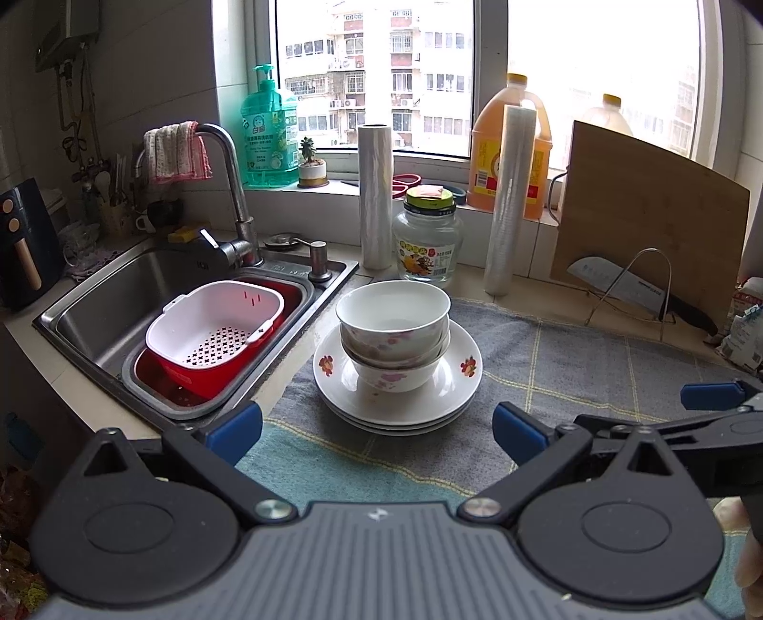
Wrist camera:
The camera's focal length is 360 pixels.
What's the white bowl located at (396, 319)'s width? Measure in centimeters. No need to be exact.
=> About 10 centimeters across.
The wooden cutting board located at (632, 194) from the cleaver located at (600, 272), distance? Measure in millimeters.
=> Roughly 134 millimeters in a straight line.
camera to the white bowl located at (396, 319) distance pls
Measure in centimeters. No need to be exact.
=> The depth is 37 centimeters.
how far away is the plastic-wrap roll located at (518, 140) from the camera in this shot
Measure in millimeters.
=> The plastic-wrap roll located at (518, 140) sits about 414 millimeters away.
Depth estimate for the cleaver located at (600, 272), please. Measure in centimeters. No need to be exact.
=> Maybe 45 centimeters.
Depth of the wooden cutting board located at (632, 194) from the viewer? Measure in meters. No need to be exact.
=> Approximately 0.41 meters.
